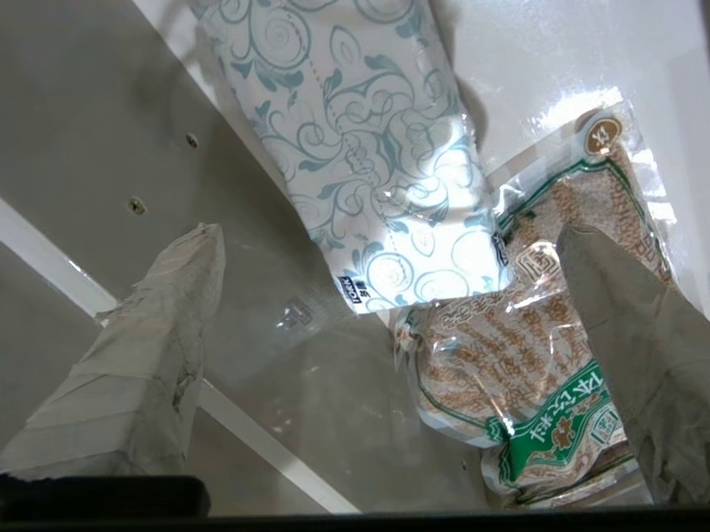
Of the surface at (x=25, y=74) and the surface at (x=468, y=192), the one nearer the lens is the surface at (x=25, y=74).
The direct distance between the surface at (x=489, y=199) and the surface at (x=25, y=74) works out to 21.1 centimeters.
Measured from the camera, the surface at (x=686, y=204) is 28.0 centimeters away.
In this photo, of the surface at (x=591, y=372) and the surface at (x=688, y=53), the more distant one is the surface at (x=591, y=372).
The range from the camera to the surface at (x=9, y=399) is 14.1 centimeters.
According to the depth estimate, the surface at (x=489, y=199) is 25.3 centimeters from the camera.
